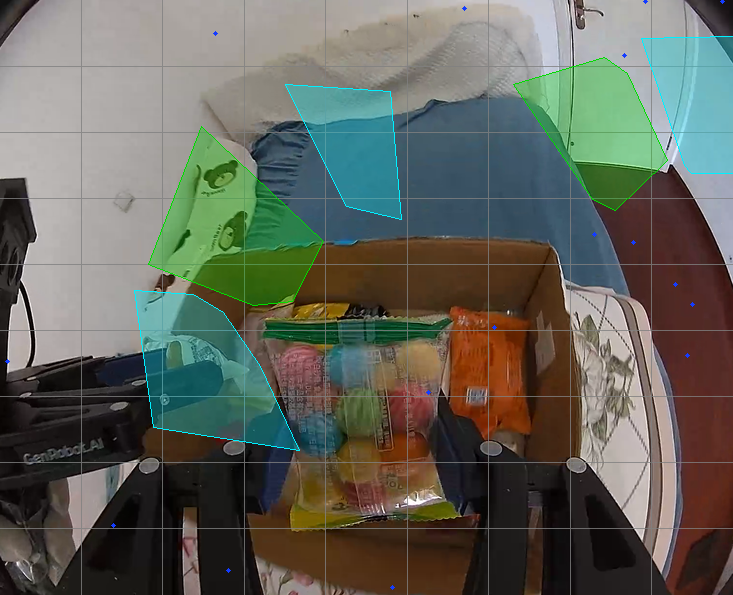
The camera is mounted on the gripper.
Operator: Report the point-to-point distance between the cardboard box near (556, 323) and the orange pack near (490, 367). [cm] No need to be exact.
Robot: 7
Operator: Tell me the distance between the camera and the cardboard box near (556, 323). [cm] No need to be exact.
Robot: 19
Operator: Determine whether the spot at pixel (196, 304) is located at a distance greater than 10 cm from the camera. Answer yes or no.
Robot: Yes
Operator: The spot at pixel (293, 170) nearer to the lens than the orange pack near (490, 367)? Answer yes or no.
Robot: No
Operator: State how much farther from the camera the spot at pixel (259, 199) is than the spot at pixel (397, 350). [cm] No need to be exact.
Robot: 102
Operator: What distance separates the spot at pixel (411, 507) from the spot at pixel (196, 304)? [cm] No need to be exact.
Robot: 28
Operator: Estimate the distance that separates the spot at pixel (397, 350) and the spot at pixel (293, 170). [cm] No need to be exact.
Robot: 121
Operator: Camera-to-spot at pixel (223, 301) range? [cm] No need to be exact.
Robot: 31
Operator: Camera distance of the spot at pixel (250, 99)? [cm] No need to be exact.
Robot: 114
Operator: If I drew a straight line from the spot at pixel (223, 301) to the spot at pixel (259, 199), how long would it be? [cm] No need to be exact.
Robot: 94
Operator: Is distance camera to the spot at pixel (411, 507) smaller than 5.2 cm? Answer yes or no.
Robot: No
